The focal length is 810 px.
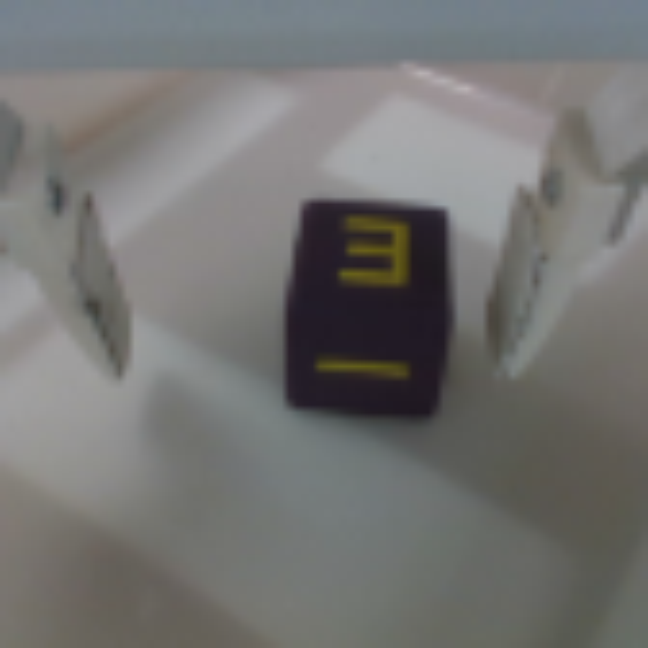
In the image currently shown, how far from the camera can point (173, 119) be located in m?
0.260

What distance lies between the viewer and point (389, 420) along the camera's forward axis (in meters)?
0.186

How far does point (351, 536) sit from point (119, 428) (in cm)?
5.7

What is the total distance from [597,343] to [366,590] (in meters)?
0.088

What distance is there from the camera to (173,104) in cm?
26.5

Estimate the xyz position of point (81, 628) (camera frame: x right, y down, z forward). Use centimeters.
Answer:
(-4.6, 5.6, 15.2)

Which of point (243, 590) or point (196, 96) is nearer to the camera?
point (243, 590)

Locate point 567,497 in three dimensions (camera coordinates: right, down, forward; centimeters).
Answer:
(5.0, 3.7, 17.4)

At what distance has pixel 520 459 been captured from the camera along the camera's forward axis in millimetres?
180

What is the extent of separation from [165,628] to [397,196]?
0.137 m

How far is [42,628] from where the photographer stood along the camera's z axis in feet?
0.499

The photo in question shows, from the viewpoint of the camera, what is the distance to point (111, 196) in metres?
0.234

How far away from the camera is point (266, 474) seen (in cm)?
17.6

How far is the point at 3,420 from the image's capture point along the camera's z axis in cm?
18.2

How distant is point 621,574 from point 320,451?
66mm

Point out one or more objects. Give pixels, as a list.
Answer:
- dark purple block (374, 312)

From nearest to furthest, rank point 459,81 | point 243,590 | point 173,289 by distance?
point 243,590 → point 173,289 → point 459,81

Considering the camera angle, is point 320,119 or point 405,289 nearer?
point 405,289
